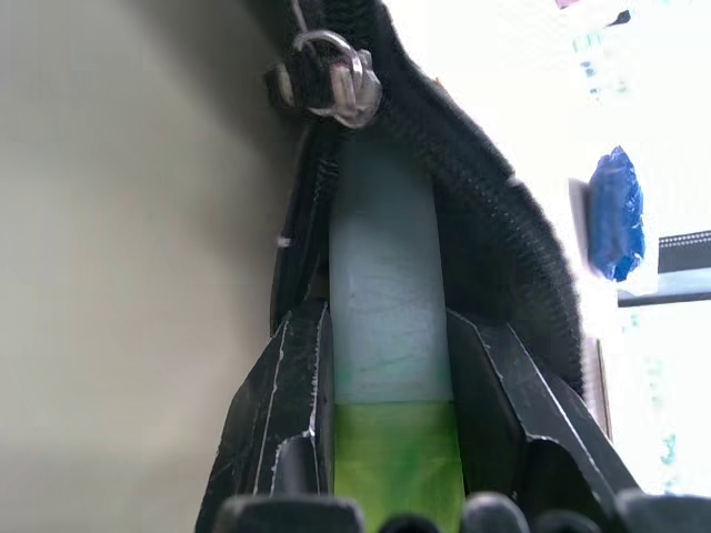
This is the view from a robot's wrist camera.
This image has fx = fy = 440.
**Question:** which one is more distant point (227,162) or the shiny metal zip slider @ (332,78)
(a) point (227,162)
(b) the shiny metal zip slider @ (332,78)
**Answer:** (a) point (227,162)

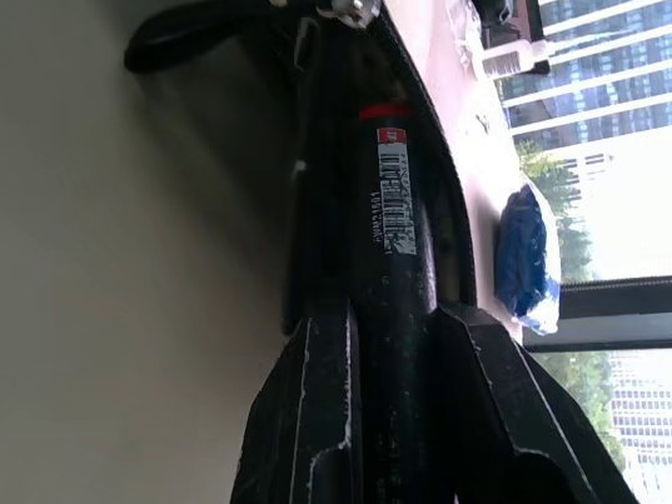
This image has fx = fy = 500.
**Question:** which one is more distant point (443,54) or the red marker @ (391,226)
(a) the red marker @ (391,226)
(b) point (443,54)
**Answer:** (b) point (443,54)

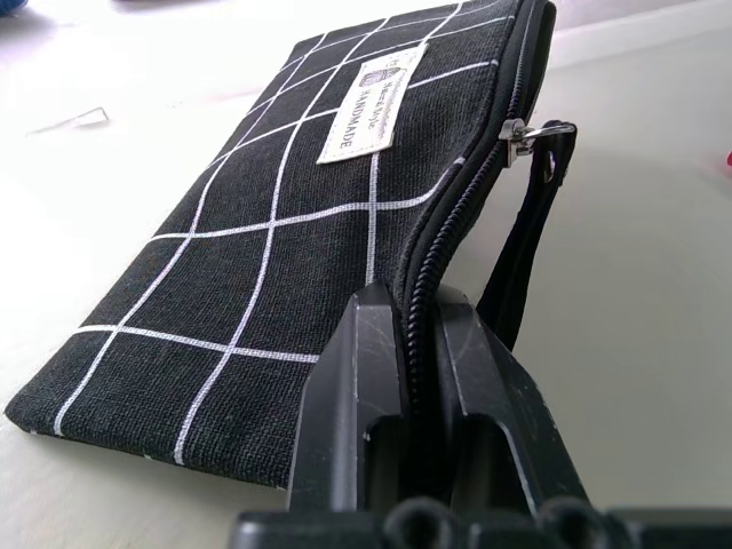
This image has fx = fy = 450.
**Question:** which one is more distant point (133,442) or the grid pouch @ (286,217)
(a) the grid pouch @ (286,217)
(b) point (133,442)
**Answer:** (a) the grid pouch @ (286,217)

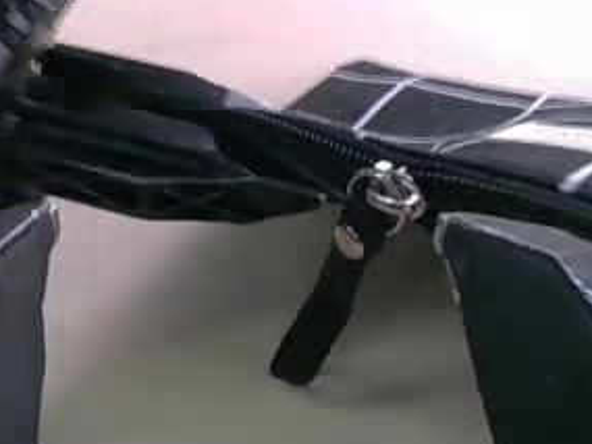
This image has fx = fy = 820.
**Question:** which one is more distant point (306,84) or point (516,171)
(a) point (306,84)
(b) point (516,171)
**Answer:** (a) point (306,84)

